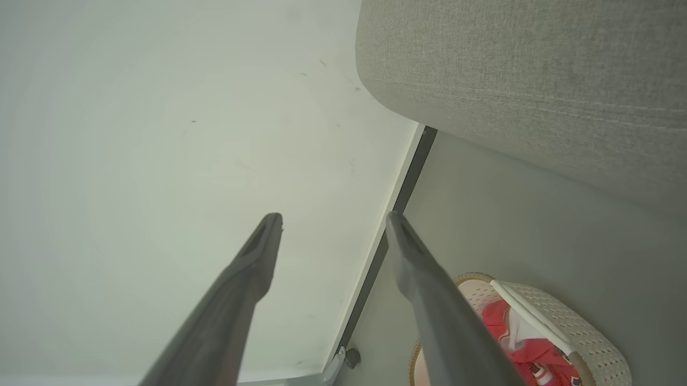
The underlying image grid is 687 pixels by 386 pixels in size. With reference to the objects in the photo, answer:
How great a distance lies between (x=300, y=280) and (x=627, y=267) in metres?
0.730

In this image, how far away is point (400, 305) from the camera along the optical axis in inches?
30.27

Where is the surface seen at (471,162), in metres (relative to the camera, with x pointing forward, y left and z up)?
(0.583, -0.280, 0.113)

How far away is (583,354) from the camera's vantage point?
275 mm

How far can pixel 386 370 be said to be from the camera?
796 millimetres

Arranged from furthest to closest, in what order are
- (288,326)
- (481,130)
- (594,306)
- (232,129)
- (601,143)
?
(288,326)
(232,129)
(594,306)
(481,130)
(601,143)

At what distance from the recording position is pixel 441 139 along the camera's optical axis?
0.674 meters

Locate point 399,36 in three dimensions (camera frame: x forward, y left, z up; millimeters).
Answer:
(273, -56, 186)

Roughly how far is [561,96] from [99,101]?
0.703m

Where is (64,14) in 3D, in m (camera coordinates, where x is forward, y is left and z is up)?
(0.406, 0.477, 0.339)

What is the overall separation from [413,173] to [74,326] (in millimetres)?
1070

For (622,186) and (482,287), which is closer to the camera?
(622,186)

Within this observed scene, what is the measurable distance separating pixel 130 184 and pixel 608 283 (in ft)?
2.917

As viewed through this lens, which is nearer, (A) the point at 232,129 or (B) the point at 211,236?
(A) the point at 232,129

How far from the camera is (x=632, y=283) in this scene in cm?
32.2

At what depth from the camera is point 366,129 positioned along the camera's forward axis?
636 millimetres

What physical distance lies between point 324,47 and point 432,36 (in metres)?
0.378

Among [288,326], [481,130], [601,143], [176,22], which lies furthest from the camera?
[288,326]

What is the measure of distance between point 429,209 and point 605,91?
585 millimetres

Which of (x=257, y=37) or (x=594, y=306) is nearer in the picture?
(x=594, y=306)

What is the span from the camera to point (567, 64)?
0.437ft

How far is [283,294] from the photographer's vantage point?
846 mm

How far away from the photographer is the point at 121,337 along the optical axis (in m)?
0.785
